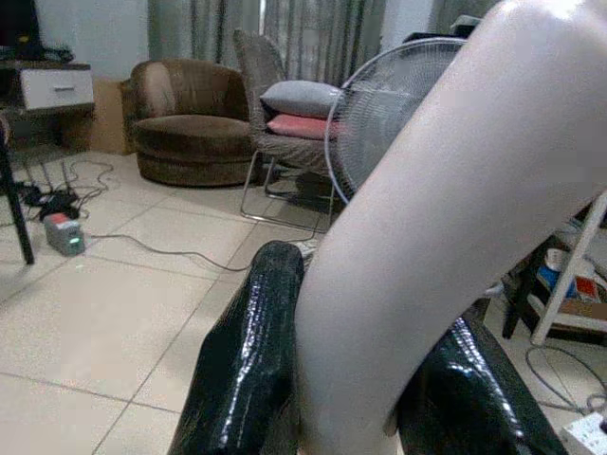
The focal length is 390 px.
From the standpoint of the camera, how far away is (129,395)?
830 mm

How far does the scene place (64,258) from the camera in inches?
49.83

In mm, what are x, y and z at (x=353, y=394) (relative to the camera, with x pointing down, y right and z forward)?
(28, 8, 63)

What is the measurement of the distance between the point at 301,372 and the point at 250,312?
0.014 metres

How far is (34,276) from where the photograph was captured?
3.821 ft

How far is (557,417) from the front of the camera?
87.3cm

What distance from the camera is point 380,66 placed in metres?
0.822

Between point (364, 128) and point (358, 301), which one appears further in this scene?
point (364, 128)

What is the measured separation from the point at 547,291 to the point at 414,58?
0.792 m

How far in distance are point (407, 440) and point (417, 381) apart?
1.2 cm

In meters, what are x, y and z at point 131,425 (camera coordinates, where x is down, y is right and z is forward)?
(0.409, -0.350, 0.773)

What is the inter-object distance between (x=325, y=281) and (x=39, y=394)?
1.004m

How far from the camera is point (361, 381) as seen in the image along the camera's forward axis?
0.202 ft

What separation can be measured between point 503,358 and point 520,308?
1.220 m

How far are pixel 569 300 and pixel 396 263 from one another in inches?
50.50

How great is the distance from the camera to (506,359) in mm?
61

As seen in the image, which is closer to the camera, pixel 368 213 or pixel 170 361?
pixel 368 213

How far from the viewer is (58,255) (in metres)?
1.280

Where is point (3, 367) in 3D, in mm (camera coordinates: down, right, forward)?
(324, -676, 861)

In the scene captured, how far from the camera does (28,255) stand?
1.204 metres

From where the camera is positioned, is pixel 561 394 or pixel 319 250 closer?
pixel 319 250
